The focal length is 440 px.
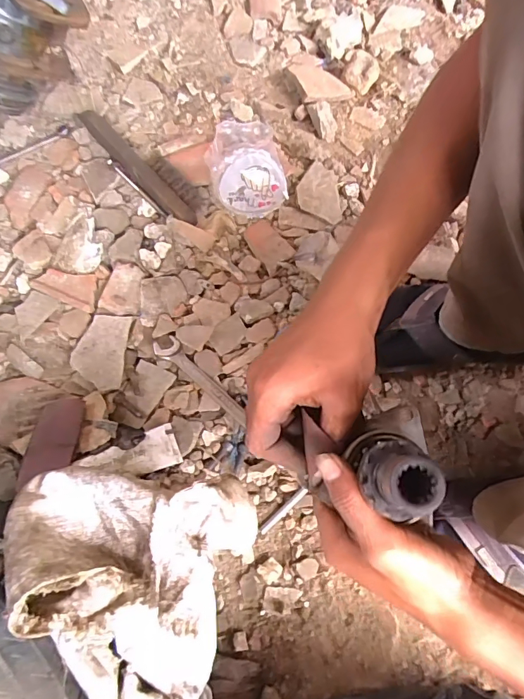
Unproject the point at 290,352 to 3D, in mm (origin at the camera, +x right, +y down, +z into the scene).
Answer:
(19, 2, 284)

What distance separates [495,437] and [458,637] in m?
0.32

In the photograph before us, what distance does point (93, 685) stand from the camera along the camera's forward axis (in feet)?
1.11

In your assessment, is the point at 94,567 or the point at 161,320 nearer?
the point at 94,567

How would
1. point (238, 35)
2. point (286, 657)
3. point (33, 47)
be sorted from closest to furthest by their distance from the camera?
point (286, 657), point (33, 47), point (238, 35)

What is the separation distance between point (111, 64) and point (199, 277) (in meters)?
0.39

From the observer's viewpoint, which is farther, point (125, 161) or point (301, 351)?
point (125, 161)

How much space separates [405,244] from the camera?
29.6cm

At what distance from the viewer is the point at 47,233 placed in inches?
22.96

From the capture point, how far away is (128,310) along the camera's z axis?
1.784 ft

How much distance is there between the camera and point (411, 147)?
12.54 inches

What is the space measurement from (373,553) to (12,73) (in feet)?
2.27

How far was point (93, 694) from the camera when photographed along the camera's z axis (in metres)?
0.34

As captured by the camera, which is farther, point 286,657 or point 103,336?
point 103,336

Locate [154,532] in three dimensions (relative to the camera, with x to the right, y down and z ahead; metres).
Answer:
(-0.078, 0.133, 0.318)

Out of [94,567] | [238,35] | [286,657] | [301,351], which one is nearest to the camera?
[301,351]

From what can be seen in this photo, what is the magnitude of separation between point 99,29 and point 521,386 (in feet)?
2.65

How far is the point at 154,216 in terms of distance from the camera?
0.59 metres

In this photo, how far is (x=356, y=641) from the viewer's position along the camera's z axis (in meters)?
0.44

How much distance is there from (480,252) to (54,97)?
64.5 centimetres

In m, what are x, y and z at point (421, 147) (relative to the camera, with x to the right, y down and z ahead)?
(0.115, -0.145, 0.315)

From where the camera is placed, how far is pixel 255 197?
1.897 ft

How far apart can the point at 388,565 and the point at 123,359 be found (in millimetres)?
373
